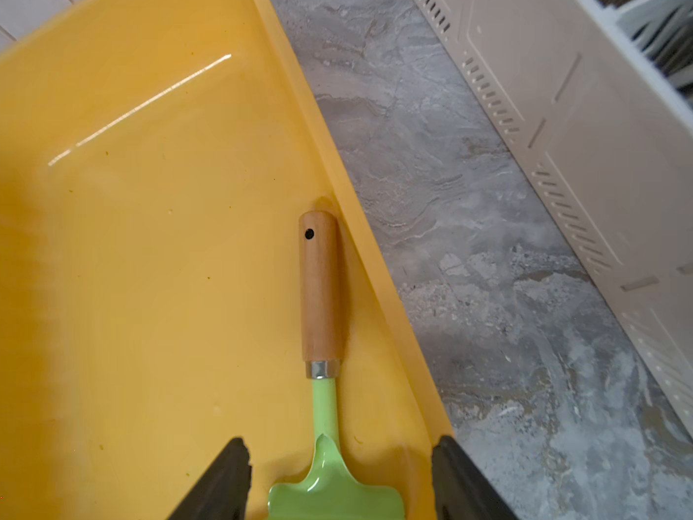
Compare the surface at <323, 209> with the hand rake @ <321, 294>: which one is closer to the camera? Reply in plain English.
The hand rake @ <321, 294>, it seems.
Compare the storage box @ <95, 234> with the surface at <136, 432>: which one is closer to the camera? Reply in plain English.
The surface at <136, 432>, it seems.
Compare the surface at <180, 220> with the surface at <217, 439>: which one is closer to the camera? Reply in plain English.
The surface at <217, 439>, it seems.
distance camera the surface at <67, 476>
Use millimetres. Reply in plain English.
Roughly 195mm from the viewpoint.
What is the distance between the camera and the surface at <226, 309>? Use millimetres. Reply in plain English.
The camera is 211mm from the surface at <226, 309>.
Is the surface at <1, 279> less than 400mm from the camera?
Yes
